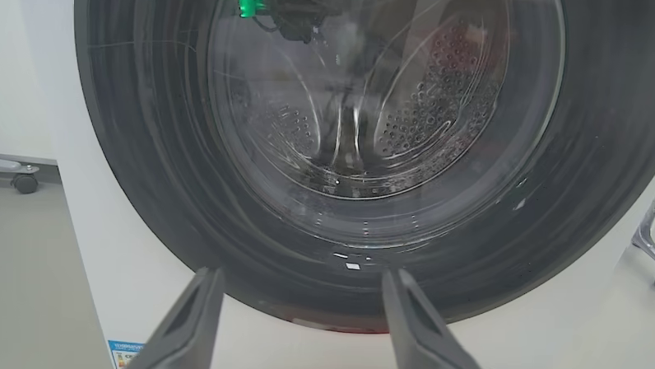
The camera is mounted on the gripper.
Measured from the camera, the drum seen at [442, 90] is 365 millimetres away.
distance from the spot at [27, 231] to the spot at [346, 13] is roughly 806 millimetres
From the viewpoint of this photo, the spot at [517, 72] is 343 millimetres away.
